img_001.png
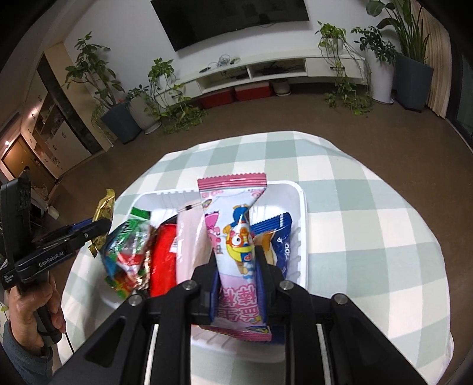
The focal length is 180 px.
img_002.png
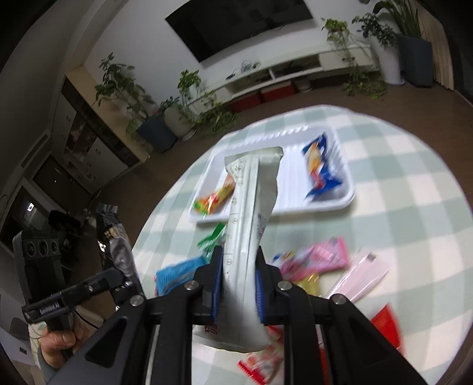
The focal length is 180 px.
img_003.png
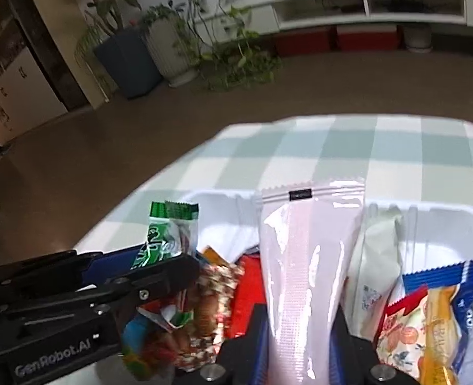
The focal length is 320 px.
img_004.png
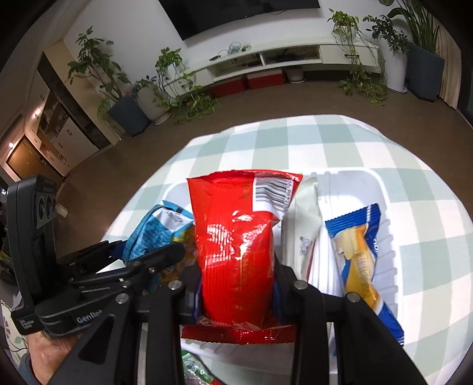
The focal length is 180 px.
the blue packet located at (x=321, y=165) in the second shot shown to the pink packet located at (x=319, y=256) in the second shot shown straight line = 12.3 cm
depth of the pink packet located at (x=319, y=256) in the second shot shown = 17.2 cm
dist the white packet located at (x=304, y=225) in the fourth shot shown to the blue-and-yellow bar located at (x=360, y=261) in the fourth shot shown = 5.5 cm
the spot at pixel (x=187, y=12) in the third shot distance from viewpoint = 177.2 cm
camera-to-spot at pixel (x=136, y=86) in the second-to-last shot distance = 221.5 cm
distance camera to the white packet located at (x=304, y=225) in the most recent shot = 13.8 cm
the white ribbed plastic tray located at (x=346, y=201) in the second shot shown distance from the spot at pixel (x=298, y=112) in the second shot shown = 34.7 cm
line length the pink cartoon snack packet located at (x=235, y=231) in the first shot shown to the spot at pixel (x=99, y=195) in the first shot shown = 199.8 cm
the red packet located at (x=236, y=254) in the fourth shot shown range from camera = 8.3 cm
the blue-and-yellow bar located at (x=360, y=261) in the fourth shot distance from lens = 10.9 cm
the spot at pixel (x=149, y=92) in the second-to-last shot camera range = 228.5 cm
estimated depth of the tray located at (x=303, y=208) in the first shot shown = 18.2 cm
